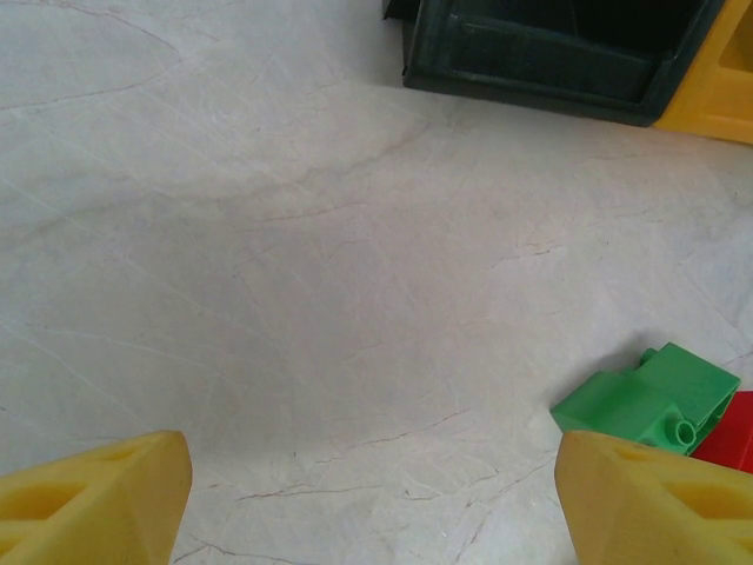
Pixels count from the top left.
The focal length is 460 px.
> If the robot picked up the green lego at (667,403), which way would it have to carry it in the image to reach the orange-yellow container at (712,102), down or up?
up
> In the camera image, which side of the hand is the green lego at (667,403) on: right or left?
right
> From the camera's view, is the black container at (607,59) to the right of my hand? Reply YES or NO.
YES
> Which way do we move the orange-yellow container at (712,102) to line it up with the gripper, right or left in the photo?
left
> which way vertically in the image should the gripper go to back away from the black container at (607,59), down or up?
down
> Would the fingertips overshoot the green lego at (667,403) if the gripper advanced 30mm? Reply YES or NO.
NO
